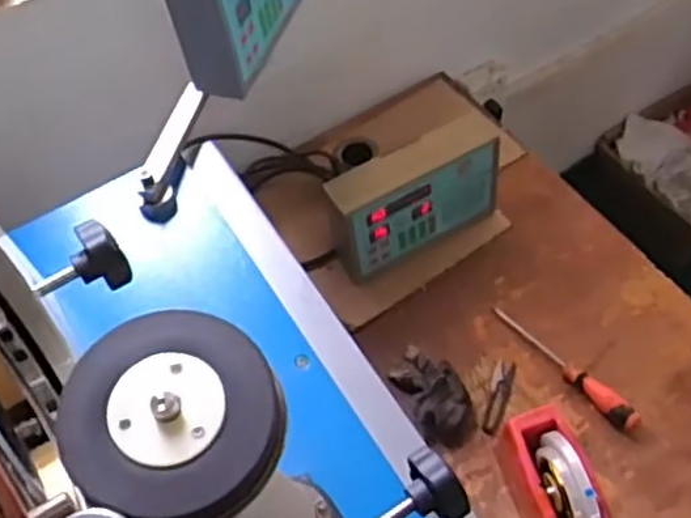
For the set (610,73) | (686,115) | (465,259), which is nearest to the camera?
(465,259)

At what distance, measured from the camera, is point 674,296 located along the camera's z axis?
0.997m

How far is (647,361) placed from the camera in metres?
0.952

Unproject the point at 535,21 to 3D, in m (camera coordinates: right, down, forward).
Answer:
(0.341, -0.426, 1.391)

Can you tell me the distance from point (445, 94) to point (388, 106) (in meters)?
0.091

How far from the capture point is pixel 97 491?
1.562 feet

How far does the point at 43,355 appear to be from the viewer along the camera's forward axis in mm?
639

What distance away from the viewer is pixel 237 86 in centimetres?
81.5

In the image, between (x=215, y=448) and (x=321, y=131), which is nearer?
(x=215, y=448)

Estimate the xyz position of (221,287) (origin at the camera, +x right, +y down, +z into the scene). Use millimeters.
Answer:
(-123, 28, 791)

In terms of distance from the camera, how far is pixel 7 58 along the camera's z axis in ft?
2.831

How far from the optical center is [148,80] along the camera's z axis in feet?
3.015

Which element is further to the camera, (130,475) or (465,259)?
(465,259)

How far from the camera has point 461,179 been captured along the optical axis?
0.998 metres

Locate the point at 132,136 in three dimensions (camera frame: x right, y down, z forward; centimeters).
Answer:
(-25.2, -14.5, 94.9)

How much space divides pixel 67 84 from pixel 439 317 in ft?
1.720

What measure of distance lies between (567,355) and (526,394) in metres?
0.073

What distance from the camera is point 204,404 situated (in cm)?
49.6

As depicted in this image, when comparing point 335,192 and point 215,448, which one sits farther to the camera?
point 335,192

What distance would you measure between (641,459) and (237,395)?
587 millimetres

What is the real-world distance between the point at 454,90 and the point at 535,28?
0.976 ft

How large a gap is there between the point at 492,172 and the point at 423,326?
0.220 metres

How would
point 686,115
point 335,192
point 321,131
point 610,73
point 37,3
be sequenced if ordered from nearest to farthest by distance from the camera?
1. point 37,3
2. point 335,192
3. point 321,131
4. point 610,73
5. point 686,115
